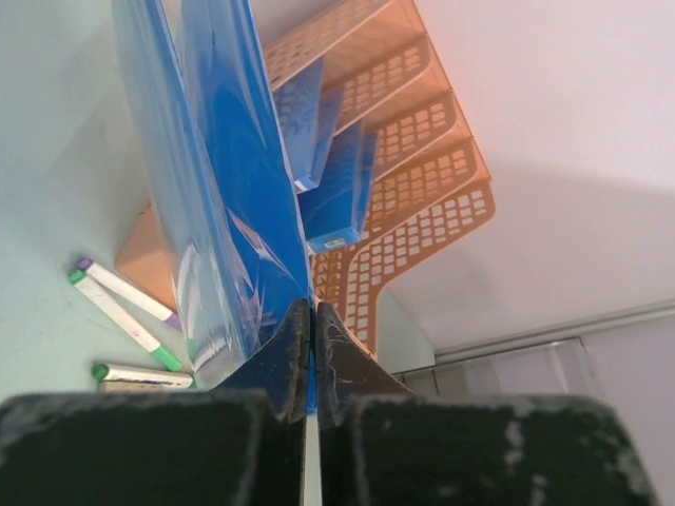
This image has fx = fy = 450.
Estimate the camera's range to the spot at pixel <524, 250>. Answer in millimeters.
approx. 861 mm

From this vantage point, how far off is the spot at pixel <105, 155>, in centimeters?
approx. 40.6 cm

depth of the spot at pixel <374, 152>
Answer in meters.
approx. 0.557 m

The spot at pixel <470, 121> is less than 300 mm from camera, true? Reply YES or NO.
NO

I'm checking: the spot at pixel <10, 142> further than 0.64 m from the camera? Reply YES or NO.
NO

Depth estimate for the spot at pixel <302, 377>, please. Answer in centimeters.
approx. 8.6 cm

